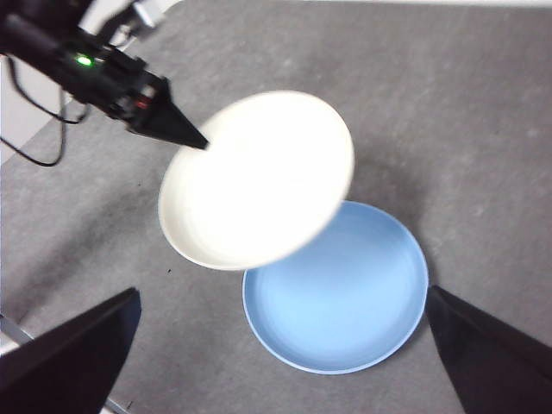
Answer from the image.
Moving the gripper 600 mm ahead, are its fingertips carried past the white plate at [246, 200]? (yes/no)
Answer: yes
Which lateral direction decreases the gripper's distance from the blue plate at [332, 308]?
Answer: right
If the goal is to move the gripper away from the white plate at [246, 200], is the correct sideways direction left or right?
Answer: right
